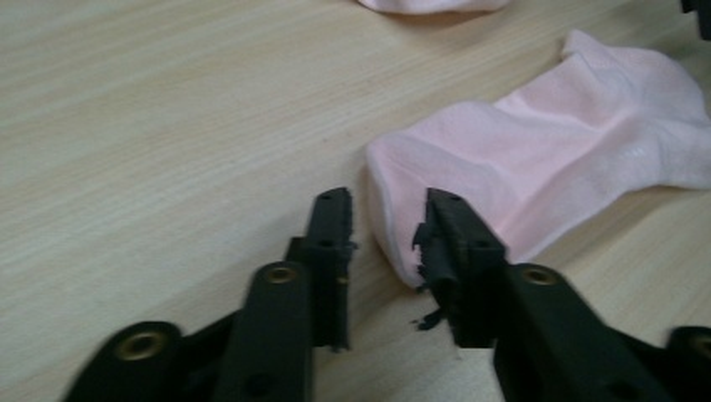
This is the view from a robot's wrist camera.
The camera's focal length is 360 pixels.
Which lies at a shorter distance from the camera: pixel <493, 99> or pixel <560, 25>? Answer in JSON.
Answer: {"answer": "pixel <493, 99>"}
How far back from the lens is pixel <398, 196>, in metres? Answer in JSON.
Answer: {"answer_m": 0.104}
what is the distance from camera to pixel <212, 267> minus the distance to pixel <488, 312>
Report lengths in metres. Answer in JSON.
Answer: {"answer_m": 0.038}
How far from the camera would you say pixel <388, 201> is, in metres? Answer in JSON.
Answer: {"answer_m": 0.100}
What distance separates pixel <321, 20> from the camera, in metres? Answer in JSON.
Answer: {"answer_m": 0.163}
